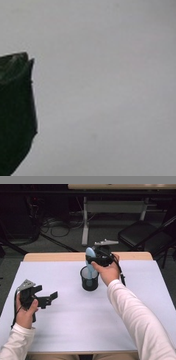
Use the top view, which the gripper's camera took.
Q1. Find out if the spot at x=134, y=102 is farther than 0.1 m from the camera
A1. Yes

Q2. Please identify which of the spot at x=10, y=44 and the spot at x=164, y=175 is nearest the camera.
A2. The spot at x=164, y=175.

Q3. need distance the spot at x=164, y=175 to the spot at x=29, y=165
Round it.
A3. Somewhere around 0.08 m.

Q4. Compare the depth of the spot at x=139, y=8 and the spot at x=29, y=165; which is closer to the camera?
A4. That would be the spot at x=29, y=165.

